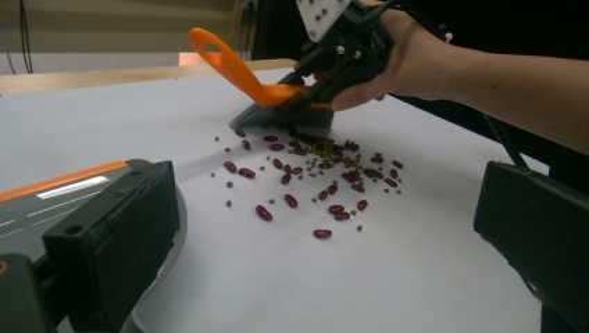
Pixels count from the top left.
Q1. closer one? the orange lip @ [63, 179] / the orange handle @ [239, 68]
A1. The orange lip.

Q2. What's the length of the vector from the orange lip @ [63, 179] to the orange handle @ [239, 68]? Answer in cm.
A2. Approximately 16.7 cm.

Q3. What distance is the point at [139, 318] from the camera at? Answer in cm.
A3. Approximately 16.3 cm.

Q4. I need to know: is the point at [115, 312] over 9 cm from the camera?
A4. No.

Q5. What's the range from the camera to the point at [375, 226]? Answer in cm.
A5. Approximately 27.5 cm.

Q6. Could you estimate how far the point at [457, 199] is from the camera? Answer in cm.
A6. Approximately 35.0 cm.

